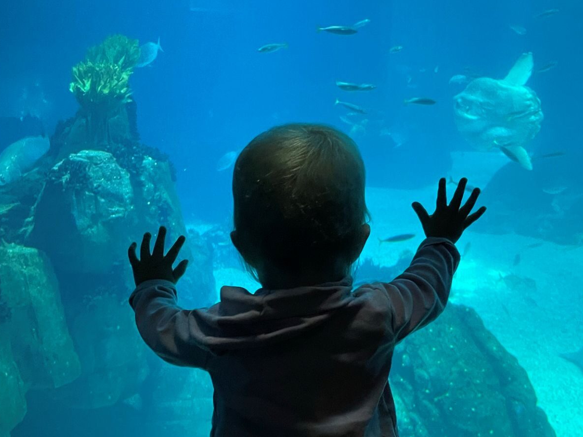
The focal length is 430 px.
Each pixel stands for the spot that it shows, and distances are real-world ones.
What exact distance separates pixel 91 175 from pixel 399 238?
19.7 ft

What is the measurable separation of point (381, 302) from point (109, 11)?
41615 mm

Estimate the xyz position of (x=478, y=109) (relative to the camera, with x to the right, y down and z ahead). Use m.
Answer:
(6.57, -3.81, 14.90)

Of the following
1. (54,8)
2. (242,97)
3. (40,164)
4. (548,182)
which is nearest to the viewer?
(40,164)

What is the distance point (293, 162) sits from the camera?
0.94m

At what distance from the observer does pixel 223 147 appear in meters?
28.0

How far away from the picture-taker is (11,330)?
785 centimetres

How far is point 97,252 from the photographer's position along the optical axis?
8965 mm

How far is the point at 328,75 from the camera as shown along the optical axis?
35.1 m

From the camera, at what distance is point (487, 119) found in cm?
1501

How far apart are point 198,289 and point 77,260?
15.6 feet

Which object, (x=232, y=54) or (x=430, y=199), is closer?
(x=430, y=199)

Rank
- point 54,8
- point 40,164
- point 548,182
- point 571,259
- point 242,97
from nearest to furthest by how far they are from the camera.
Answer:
point 40,164
point 571,259
point 548,182
point 54,8
point 242,97

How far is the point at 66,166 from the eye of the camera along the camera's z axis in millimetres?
8508

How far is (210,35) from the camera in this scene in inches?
1752

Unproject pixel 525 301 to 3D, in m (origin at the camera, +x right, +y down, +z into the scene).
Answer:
(5.73, 2.03, 10.46)

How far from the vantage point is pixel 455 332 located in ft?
22.6

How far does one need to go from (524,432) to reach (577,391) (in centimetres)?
237

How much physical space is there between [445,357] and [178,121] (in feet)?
115

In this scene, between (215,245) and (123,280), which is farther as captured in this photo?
(215,245)

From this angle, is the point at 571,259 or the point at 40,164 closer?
the point at 40,164

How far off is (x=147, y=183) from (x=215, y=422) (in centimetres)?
968

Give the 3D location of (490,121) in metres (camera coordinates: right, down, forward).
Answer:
(7.06, -3.44, 15.06)
